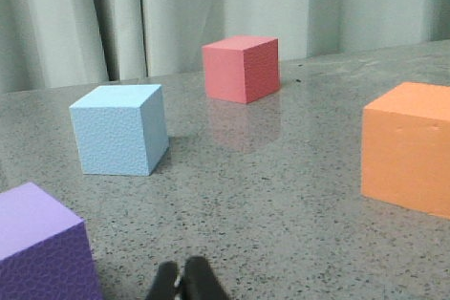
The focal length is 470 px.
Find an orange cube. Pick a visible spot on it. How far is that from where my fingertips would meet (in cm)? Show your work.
Where the fingertips would meet: at (191, 295), depth ≈ 11.7 cm
Orange cube: at (425, 130), depth ≈ 26.8 cm
Forward = object depth − fingertip depth = 26.8 − 11.7 = 15.1 cm
Right of the fingertips ≈ 13.6 cm
Down from the fingertips ≈ -5.2 cm
Total distance = √(forward² + right² + down²) = √(15.1² + 13.6² + (-5.2)²) = 21.0 cm
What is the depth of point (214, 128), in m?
0.464
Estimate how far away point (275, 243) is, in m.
0.279
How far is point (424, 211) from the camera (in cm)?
28.7
